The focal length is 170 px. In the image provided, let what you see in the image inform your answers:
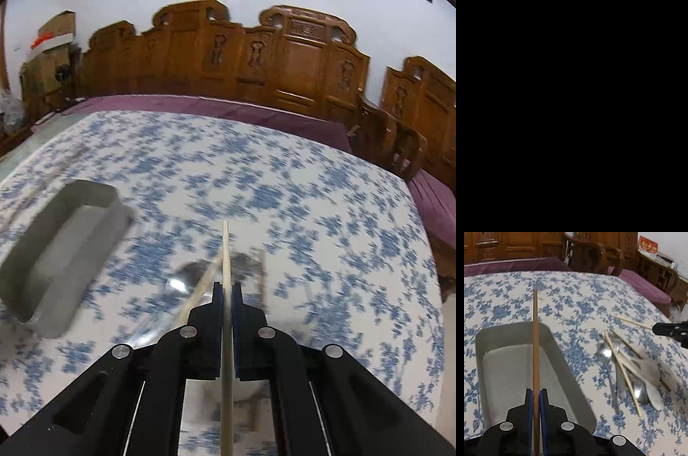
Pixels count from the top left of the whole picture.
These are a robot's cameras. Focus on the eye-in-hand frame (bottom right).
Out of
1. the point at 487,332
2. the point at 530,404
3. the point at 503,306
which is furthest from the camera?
the point at 503,306

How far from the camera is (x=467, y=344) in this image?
0.889ft

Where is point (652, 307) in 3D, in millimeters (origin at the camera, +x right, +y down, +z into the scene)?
(327, -152, 631)

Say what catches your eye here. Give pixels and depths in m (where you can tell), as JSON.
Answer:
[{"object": "dark brown chopstick", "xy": [535, 342]}, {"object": "grey metal tray", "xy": [507, 374], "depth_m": 0.247}]

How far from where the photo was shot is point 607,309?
0.494m

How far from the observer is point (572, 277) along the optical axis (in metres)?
0.634

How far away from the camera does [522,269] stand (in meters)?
0.910

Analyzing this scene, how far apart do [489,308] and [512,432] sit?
0.376 metres

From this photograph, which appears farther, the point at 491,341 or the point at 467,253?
the point at 467,253

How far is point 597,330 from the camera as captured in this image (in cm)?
39.9

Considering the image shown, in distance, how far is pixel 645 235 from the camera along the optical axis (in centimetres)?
141.7

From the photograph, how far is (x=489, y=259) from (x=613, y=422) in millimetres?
1237

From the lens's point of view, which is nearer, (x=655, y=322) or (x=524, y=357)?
(x=524, y=357)

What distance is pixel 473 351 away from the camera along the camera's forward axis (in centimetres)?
26.4

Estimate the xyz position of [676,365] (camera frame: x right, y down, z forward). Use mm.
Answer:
(281, 51, 392)

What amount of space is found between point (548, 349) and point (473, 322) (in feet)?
0.631

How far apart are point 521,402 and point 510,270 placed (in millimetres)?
887

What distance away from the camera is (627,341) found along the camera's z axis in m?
0.402
